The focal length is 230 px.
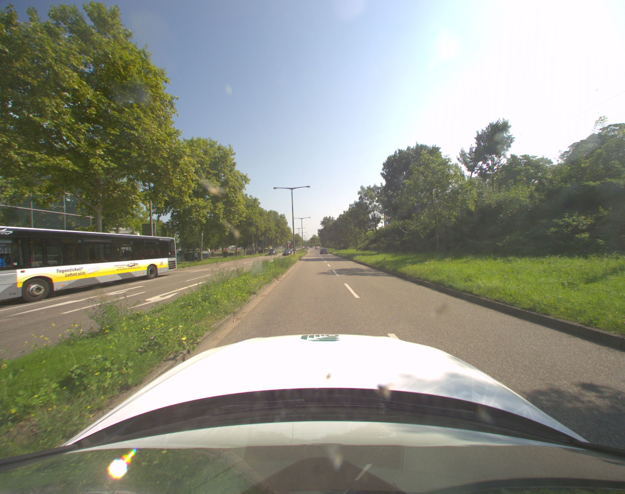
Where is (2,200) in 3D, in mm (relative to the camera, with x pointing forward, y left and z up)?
(10785, 14520, 2053)

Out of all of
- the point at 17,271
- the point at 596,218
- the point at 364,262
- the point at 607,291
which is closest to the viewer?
the point at 607,291

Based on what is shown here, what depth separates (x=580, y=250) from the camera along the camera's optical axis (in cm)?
991

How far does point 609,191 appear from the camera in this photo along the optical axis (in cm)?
1140

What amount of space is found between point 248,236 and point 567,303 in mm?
57810

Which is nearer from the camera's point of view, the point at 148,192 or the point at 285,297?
the point at 285,297

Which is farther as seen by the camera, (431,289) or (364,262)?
(364,262)

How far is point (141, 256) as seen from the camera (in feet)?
46.0

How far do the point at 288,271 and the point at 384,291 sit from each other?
8.86 metres

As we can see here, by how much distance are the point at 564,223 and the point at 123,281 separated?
23.9 meters

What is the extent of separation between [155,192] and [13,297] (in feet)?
29.6

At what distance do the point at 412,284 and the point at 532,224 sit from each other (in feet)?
33.3

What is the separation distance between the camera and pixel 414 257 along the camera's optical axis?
1969 cm

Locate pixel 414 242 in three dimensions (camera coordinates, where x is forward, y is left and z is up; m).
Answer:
(24.54, -10.22, 0.31)

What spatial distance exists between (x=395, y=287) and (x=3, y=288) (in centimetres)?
1315

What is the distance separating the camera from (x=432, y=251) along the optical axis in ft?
69.9

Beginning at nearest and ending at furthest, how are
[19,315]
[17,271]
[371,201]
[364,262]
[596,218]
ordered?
[19,315]
[17,271]
[596,218]
[364,262]
[371,201]

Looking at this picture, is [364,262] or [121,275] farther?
[364,262]

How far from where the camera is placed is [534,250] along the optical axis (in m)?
11.9

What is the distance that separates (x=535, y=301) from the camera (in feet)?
16.3

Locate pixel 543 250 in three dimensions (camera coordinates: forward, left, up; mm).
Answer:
(11536, -11164, -224)

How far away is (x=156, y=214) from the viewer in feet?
87.9

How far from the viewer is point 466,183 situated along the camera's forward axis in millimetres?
13751
